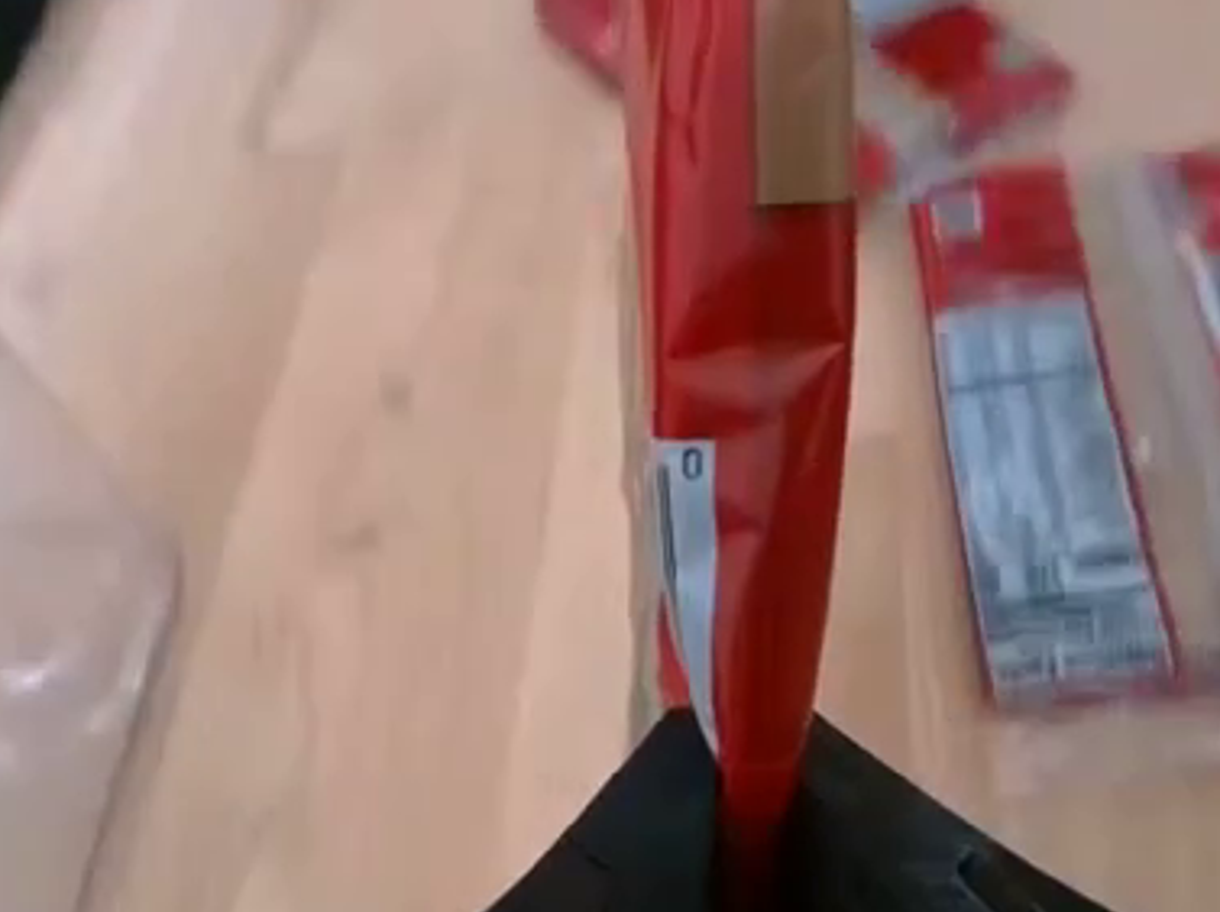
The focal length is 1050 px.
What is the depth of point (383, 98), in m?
0.374
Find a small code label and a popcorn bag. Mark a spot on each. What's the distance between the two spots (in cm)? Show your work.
Small code label: pixel (1050, 525), depth ≈ 24.6 cm
Popcorn bag: pixel (742, 76), depth ≈ 7.0 cm
Gap across the image ≈ 9.1 cm
Depth gap = 24.6 - 7.0 = 17.6 cm
Straight-line distance = √(gap across the image² + depth gap²) = √(9.1² + 17.6²) = 19.8 cm
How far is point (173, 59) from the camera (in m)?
0.406
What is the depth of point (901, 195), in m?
0.306
